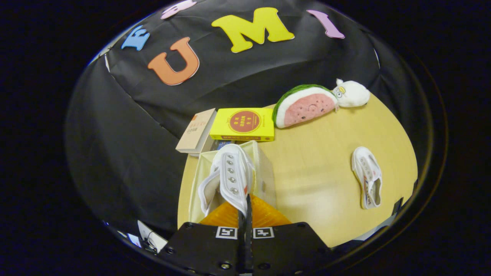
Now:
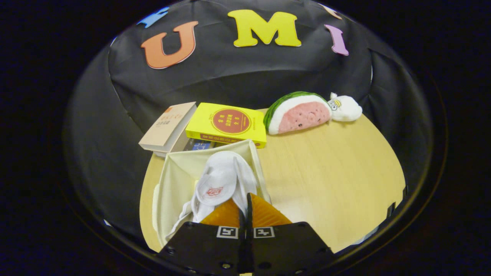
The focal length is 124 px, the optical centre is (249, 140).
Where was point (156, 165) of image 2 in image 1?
[192, 163]
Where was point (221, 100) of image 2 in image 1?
[237, 103]
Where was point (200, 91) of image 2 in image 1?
[218, 98]
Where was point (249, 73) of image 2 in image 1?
[255, 74]
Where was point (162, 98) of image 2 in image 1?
[187, 108]
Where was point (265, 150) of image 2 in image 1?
[275, 143]
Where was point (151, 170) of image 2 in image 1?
[188, 169]
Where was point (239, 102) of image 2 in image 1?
[254, 101]
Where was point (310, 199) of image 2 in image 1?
[310, 185]
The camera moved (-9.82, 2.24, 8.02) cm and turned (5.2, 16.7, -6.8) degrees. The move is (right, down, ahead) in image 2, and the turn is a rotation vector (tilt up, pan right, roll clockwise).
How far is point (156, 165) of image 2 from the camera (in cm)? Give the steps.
Match in image 1: (192, 163)
Lens distortion: too large to triangulate
Depth by eye ≈ 41.4 cm
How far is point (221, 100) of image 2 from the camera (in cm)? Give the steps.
Match in image 1: (237, 103)
Lens distortion: too large to triangulate
Depth by eye ≈ 63.2 cm
